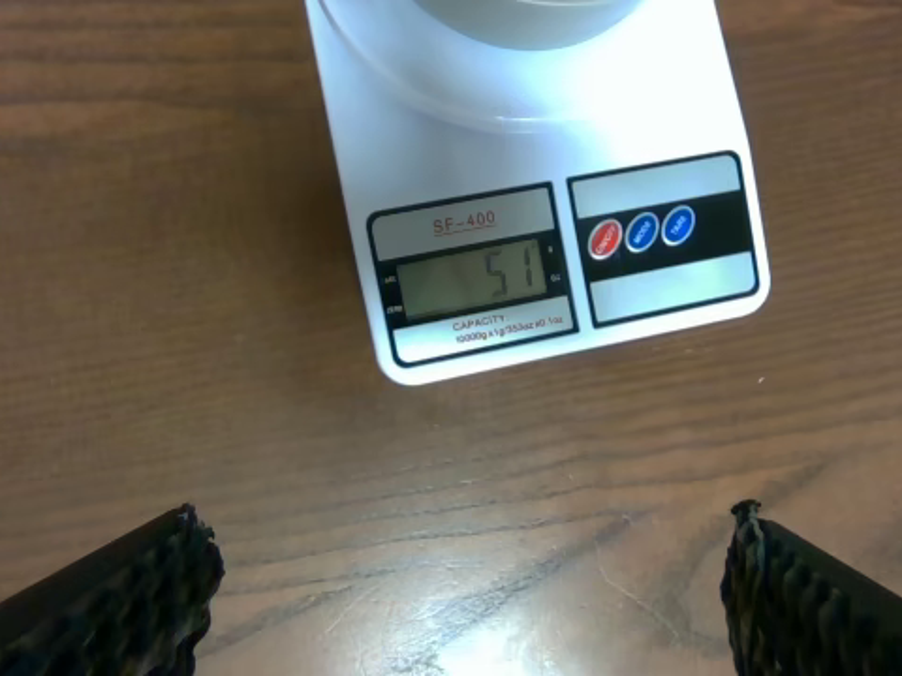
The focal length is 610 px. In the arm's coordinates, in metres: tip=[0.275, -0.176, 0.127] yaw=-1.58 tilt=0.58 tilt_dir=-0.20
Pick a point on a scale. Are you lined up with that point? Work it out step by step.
Scale: pixel (530, 284)
Spot straight below the gripper: (430, 469)
Gap right in the picture ≈ 0.034 m
Gap up in the picture ≈ 0.067 m
Picture right, in the arm's axes = (cos(yaw), sin(yaw)) = (cos(-1.58), sin(-1.58)) = (-0.009, -1.000)
Picture up, in the arm's axes = (-sin(yaw), cos(yaw)) = (1.000, -0.009)
Move = gap right × picture right + gap up × picture up = 0.034 × (-0.009, -1.000) + 0.067 × (1.000, -0.009) = (0.067, -0.035) m
New position = tip + move = (0.275, -0.176) + (0.067, -0.035) = (0.342, -0.211) m
Distance to move = √(0.067² + (-0.035)²) = 0.076 m
Lined up (within 0.02 m)? 0.076 ≥ 0.02, so no
